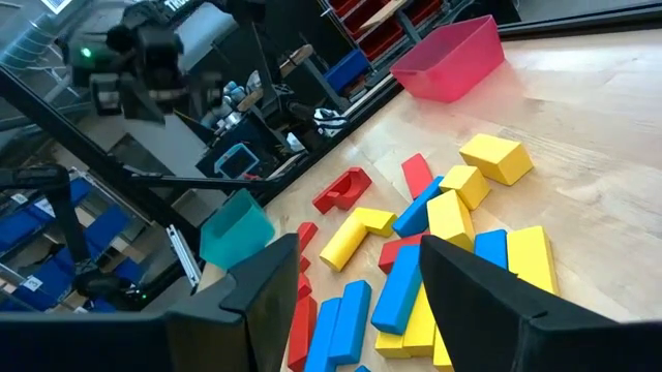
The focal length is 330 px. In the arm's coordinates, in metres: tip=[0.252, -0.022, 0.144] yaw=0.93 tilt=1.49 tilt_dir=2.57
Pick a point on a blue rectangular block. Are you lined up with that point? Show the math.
Blue rectangular block: pixel (410, 225)
Where the gripper would land if lowered vertically: below the picture
Error right in the picture ≈ -0.026 m
Error up in the picture ≈ 0.194 m
Picture right, in the arm's axes = (cos(yaw), sin(yaw)) = (cos(0.93), sin(0.93)) = (0.598, 0.802)
Picture up, in the arm's axes = (-sin(yaw), cos(yaw)) = (-0.802, 0.598)
Move = error right × picture right + error up × picture up = -0.026 × (0.598, 0.802) + 0.194 × (-0.802, 0.598) = (-0.171, 0.095) m
Goal = tip + move = (0.252, -0.022) + (-0.171, 0.095) = (0.081, 0.073) m
Length of the move = √((-0.171)² + 0.095²) = 0.196 m
Lined up (within 0.02 m)? 0.196 ≥ 0.02, so no
